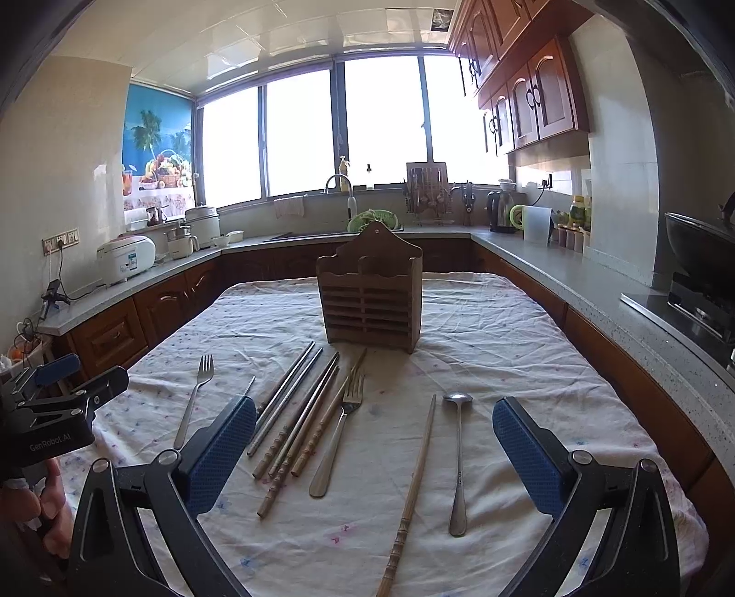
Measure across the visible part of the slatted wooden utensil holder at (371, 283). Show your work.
Real span ≈ 19.1 cm
Edges: (367, 344), (370, 223)
Span in pixels = sqrt((370 - 367)^2 + (344 - 223)^2) = 121 px
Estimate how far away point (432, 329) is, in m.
0.482
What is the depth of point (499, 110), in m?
1.250
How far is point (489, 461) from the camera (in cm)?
21.7
